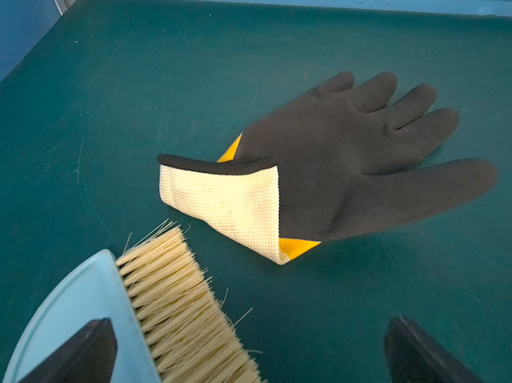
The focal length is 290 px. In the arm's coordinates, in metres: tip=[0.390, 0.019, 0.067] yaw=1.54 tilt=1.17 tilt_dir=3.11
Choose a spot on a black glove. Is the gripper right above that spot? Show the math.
Black glove: at (316, 180)
Going straight down, the gripper lands at: (250, 347)
Offset right in the image ≈ 0.042 m
Offset up in the image ≈ 0.085 m
Image right, in the arm's axes = (cos(yaw), sin(yaw)) = (cos(1.54), sin(1.54)) = (0.031, 1.000)
Image up, in the arm's axes = (-sin(yaw), cos(yaw)) = (-1.000, 0.031)
Move = offset right × image right + offset up × image up = 0.042 × (0.031, 1.000) + 0.085 × (-1.000, 0.031) = (-0.084, 0.045) m
Target = tip + move = (0.390, 0.019) + (-0.084, 0.045) = (0.306, 0.064) m
Length of the move = √((-0.084)² + 0.045²) = 0.095 m
Lined up (within 0.02 m)? 0.095 ≥ 0.02, so no
